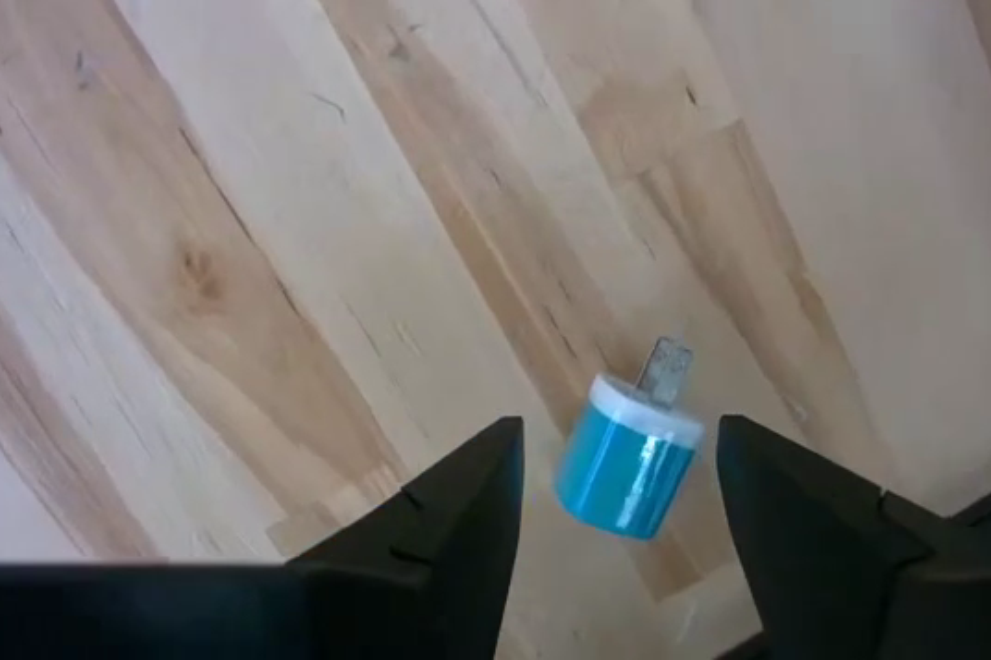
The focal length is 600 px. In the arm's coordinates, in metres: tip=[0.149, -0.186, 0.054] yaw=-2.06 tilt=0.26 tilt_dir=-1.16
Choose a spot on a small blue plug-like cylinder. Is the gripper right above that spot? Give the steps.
Small blue plug-like cylinder: at (629, 470)
Where the gripper would land: (569, 365)
Gap right in the image ~ 0.010 m
Gap up in the image ~ -0.021 m
Image right, in the arm's axes = (cos(yaw), sin(yaw)) = (cos(-2.06), sin(-2.06)) = (-0.470, -0.883)
Image up, in the arm's axes = (-sin(yaw), cos(yaw)) = (0.883, -0.470)
Move = gap right * image right + gap up * image up = 0.010 * (-0.470, -0.883) + (-0.021) * (0.883, -0.470) = (-0.023, 0.001) m
Goal = tip + move = (0.149, -0.186) + (-0.023, 0.001) = (0.126, -0.185) m
Distance to move = sqrt((-0.023)**2 + 0.001**2) = 0.023 m
Lined up (within 0.02 m)? 0.023 >= 0.02, so no
